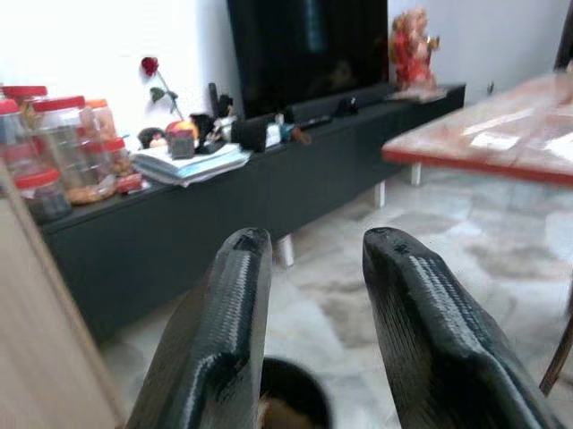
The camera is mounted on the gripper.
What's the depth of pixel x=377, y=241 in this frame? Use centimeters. Pixel x=377, y=241 sits about 9.0 centimeters away.
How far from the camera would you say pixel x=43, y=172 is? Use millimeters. The depth is 842 millimeters.
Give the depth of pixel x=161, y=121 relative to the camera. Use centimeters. Close to 134.2 centimeters.
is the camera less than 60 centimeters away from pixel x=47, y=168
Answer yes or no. no
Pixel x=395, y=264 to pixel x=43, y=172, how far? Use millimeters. That's roughly 975 millimeters.
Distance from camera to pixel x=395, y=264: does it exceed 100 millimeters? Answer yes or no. no
